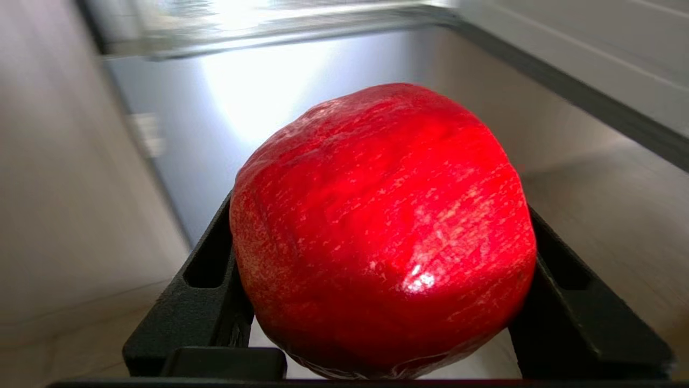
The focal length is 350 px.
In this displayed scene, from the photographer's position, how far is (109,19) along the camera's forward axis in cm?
56.6

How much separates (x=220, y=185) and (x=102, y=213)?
29.9 centimetres

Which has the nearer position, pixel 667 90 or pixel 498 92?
pixel 667 90

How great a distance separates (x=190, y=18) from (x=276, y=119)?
0.23 meters

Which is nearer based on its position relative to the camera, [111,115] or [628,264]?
[111,115]

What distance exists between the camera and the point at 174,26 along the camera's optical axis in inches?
22.70

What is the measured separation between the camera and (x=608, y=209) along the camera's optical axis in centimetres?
138.9

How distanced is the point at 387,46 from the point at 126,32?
1.526 ft

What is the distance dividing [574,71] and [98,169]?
864 mm

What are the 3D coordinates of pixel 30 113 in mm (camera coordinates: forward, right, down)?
(628, -560, -137)

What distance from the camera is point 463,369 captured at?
36.71 inches

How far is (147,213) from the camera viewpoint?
2.812 feet

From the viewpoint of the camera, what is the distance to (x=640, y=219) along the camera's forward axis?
4.441 feet

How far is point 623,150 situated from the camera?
1.61 meters

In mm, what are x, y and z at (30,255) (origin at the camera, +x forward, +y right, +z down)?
(816, -730, 151)

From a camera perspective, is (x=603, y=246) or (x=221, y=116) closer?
(x=221, y=116)

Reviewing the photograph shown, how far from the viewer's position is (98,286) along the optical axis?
3.132 ft

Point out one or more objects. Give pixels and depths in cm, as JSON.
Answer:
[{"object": "beige tiled floor", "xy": [608, 215], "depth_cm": 136.6}]
